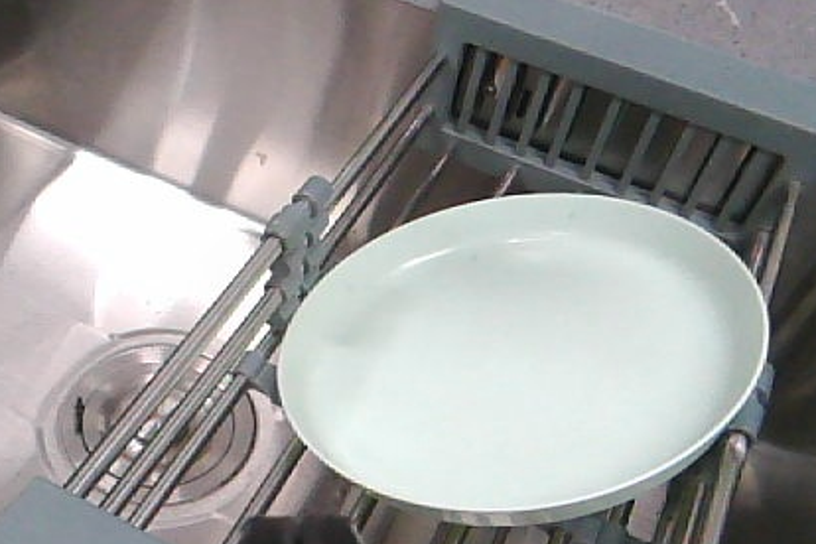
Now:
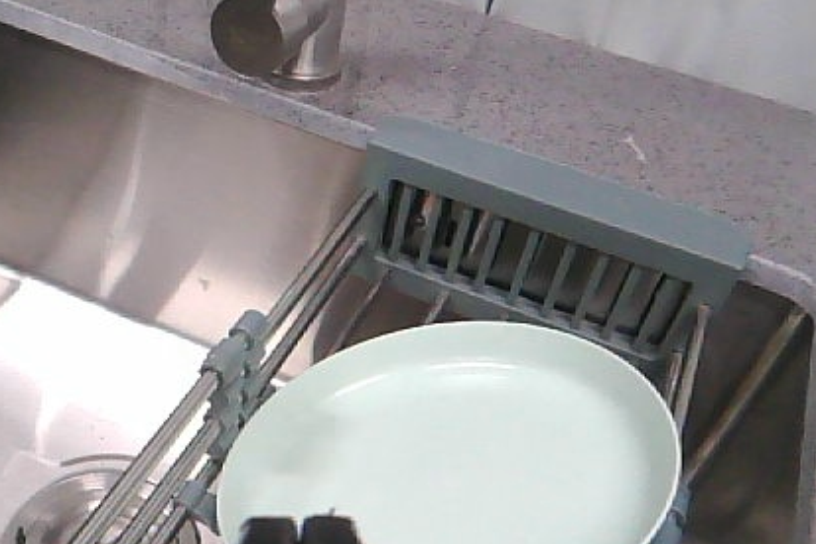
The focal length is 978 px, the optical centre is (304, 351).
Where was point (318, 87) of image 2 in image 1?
out of view
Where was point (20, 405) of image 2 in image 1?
[77, 277]
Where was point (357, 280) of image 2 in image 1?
[422, 154]
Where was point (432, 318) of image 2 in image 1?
[502, 191]
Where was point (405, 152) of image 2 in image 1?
[479, 12]
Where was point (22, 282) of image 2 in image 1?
[77, 155]
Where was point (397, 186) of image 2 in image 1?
[469, 50]
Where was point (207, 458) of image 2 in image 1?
[268, 328]
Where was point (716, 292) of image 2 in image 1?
[810, 166]
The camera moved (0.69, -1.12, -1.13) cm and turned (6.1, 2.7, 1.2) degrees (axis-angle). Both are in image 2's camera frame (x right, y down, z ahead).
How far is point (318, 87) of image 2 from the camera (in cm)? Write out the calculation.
Same point in image 1: out of view, so can't triangulate
Depth ~ 53.7 cm
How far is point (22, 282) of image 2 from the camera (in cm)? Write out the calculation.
Same point in image 1: (77, 155)
Lens distortion: small
With the camera's turn undone = (77, 155) rotated by (-6.1, -2.7, -1.2) degrees = (29, 265)
Shift in y = 265 - 282 = -17 px
Pixels from centre = 265 - 351 = -86 px
Depth = (focal length * move down - pixels from centre * move ahead) / shift = (978 * (-1.12) - (-86) * (-1.13)) / (-17) = (-1095.36 - 97.18) / (-17) = -1192.54 / (-17) = 70.1 cm
